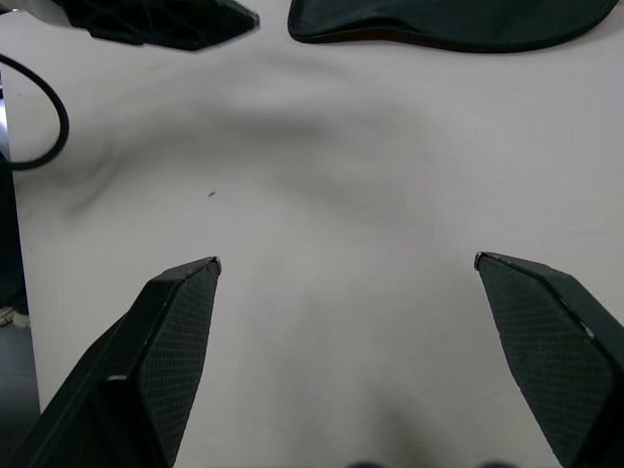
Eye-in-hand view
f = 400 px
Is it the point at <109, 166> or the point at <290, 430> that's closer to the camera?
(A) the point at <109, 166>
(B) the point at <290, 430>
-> (B) the point at <290, 430>
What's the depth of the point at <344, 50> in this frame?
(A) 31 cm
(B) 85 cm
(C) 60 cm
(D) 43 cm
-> (A) 31 cm
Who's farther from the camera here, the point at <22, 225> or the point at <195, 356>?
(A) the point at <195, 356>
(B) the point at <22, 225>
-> (B) the point at <22, 225>
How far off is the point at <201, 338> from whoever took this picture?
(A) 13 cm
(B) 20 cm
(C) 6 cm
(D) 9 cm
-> (D) 9 cm
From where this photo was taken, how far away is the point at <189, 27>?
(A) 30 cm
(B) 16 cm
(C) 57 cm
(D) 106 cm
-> (B) 16 cm
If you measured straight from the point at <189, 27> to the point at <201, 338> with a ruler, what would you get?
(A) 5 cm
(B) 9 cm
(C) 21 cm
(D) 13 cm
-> (D) 13 cm
